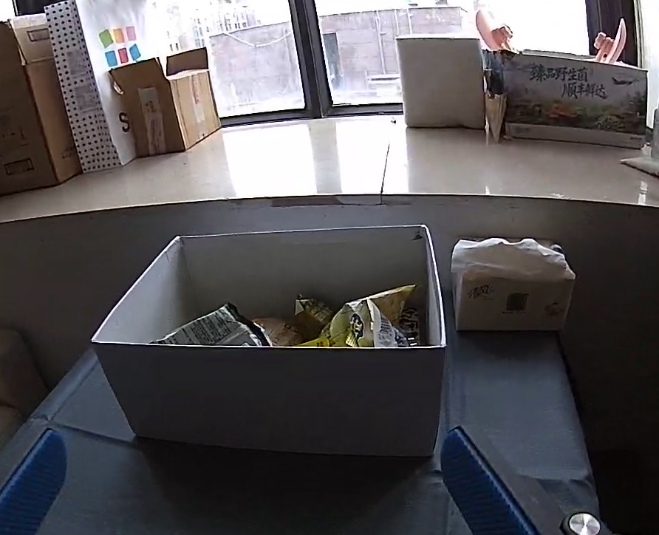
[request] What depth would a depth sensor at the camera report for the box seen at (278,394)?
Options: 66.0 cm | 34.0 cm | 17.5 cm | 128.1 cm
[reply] 34.0 cm
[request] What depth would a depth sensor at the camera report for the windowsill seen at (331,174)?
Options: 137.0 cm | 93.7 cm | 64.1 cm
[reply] 64.1 cm
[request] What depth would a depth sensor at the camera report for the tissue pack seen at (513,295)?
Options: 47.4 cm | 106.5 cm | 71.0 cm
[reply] 47.4 cm
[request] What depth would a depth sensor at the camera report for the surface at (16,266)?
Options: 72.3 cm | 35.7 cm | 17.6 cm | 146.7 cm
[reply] 72.3 cm
